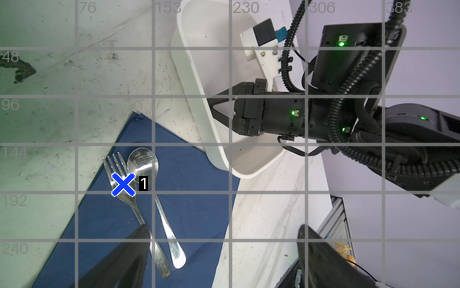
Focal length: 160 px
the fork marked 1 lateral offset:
122 millimeters left.
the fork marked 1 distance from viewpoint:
197 millimeters.
